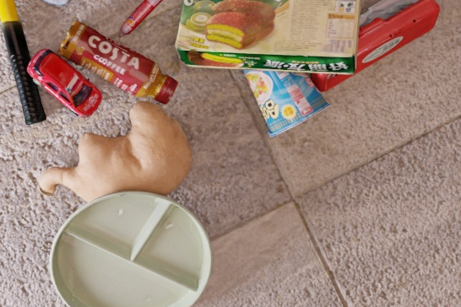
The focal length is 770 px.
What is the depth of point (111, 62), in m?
1.087
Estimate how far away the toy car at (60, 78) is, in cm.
110.5
